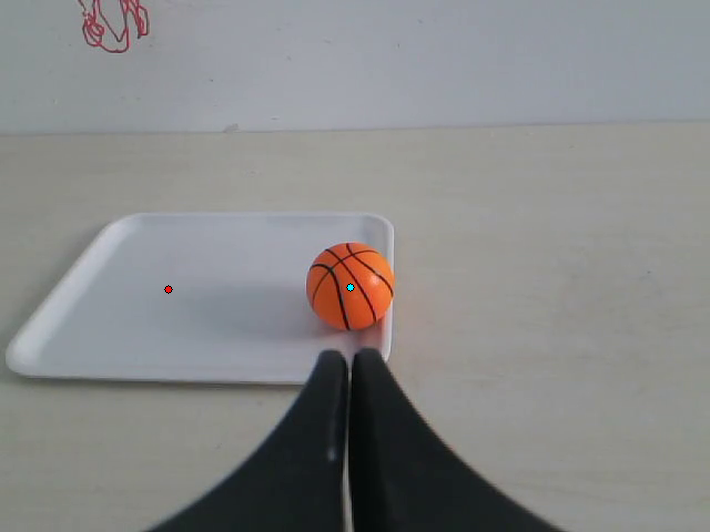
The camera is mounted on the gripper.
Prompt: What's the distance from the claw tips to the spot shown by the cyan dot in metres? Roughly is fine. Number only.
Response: 0.23

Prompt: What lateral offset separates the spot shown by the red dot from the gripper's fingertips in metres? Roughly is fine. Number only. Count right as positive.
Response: -0.14

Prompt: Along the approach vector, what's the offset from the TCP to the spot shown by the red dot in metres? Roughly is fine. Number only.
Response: 0.30

